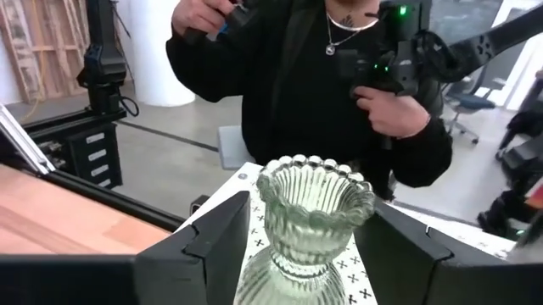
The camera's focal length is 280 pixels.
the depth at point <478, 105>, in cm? 354.6 cm
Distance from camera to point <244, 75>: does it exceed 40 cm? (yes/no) yes
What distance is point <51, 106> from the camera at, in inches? 112.9 in
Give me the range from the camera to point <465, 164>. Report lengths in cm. 302.9 cm
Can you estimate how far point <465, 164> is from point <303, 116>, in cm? 313.6 cm
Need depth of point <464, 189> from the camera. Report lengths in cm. 249.5 cm
